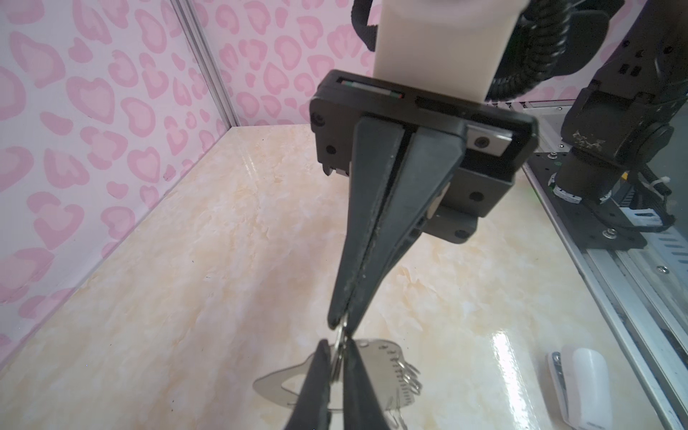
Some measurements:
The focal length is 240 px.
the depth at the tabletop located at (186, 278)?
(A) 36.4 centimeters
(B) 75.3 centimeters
A
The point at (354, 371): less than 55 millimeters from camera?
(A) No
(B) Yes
A
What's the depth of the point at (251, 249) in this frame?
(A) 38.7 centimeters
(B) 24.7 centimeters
A
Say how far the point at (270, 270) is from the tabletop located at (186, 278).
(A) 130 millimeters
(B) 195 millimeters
A
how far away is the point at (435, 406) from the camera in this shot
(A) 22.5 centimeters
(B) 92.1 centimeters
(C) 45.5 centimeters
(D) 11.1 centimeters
A
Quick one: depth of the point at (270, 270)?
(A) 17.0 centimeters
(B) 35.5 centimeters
B
